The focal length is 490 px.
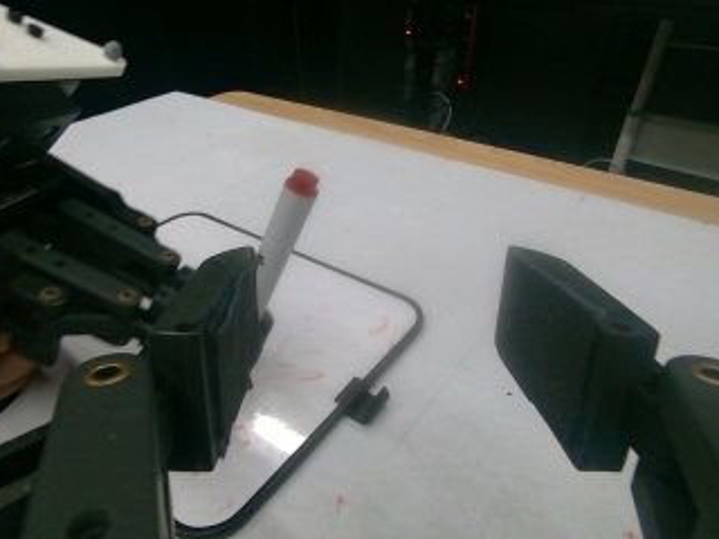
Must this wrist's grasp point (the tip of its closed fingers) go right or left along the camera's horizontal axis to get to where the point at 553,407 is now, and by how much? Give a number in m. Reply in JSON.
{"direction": "right", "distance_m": 0.029}

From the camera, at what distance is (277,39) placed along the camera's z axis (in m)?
1.417

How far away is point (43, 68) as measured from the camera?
0.440ft

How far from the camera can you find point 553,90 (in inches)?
63.82

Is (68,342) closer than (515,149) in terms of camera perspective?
Yes

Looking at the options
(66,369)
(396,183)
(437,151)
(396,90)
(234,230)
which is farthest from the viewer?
(396,90)

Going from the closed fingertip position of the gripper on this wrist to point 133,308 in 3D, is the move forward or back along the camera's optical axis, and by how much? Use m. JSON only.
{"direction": "forward", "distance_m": 0.046}

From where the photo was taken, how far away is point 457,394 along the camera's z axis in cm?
22.4

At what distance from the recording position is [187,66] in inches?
51.91

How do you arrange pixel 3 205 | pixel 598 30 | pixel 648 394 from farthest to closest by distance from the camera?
1. pixel 598 30
2. pixel 3 205
3. pixel 648 394

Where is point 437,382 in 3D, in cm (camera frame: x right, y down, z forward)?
(3.6, 5.3, 22.9)

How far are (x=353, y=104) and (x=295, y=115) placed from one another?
0.961m

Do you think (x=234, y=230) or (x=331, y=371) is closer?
(x=331, y=371)

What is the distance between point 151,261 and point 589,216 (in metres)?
0.303

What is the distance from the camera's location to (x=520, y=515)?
0.584 feet

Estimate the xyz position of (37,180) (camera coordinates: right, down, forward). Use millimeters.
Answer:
(-118, -33, 173)

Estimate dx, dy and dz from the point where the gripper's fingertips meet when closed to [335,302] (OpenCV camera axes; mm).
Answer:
(-18, 12, 160)

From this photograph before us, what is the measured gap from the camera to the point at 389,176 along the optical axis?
0.416 m

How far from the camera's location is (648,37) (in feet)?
4.442

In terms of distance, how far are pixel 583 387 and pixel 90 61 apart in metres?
0.164

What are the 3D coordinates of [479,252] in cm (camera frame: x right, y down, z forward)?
(7.7, -1.1, 31.9)

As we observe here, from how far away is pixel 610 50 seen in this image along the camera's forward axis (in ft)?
4.737

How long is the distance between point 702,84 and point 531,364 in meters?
1.598

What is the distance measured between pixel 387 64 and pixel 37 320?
158.7cm

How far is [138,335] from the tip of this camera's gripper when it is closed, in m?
0.097
